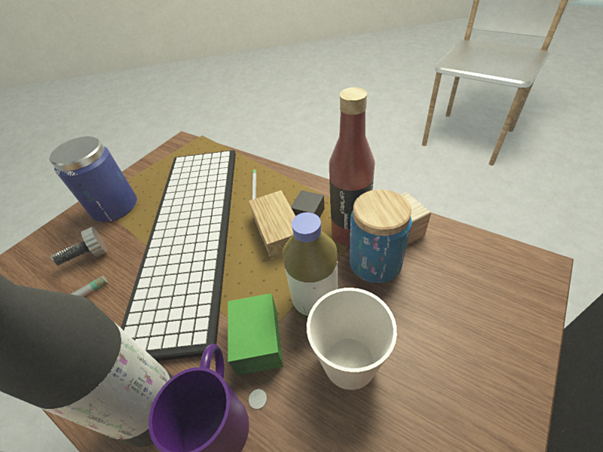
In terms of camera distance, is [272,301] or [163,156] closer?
[272,301]

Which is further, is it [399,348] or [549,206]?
[549,206]

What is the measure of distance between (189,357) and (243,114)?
7.492 feet

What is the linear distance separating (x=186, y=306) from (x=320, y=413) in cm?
22.1

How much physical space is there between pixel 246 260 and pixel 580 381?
494mm

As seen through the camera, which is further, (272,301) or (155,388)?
(272,301)

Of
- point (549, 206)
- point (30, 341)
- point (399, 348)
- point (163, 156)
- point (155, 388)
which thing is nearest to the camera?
point (30, 341)

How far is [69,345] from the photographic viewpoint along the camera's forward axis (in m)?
0.231

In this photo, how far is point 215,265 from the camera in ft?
1.635

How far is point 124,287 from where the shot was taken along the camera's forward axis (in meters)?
0.505

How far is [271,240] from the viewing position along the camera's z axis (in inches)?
19.27

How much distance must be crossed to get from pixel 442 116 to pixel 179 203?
207.7 cm

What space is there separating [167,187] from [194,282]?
24.4cm

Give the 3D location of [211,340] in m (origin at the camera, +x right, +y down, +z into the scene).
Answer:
(-0.113, 0.144, 0.419)

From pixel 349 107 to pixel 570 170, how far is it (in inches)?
75.66

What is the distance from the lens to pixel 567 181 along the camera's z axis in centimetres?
167.6

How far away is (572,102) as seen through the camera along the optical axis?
2163 mm

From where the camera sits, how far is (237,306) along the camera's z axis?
412 mm

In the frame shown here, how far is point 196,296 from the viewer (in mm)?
461

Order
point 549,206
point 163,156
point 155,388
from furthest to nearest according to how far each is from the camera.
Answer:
1. point 549,206
2. point 163,156
3. point 155,388

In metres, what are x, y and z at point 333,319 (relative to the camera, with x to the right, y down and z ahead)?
(0.037, 0.107, 0.382)

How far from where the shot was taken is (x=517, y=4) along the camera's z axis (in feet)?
5.344

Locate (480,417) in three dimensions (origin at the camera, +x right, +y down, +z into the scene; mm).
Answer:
(187, 201, 348)
